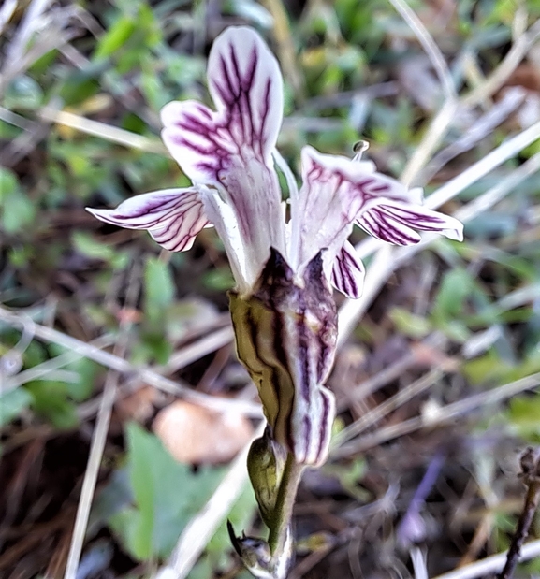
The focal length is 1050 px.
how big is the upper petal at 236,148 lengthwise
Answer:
15mm
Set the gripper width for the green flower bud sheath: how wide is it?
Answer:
5mm
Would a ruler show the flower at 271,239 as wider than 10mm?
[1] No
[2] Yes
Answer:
[2] Yes
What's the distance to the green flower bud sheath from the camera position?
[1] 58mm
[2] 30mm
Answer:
[1] 58mm
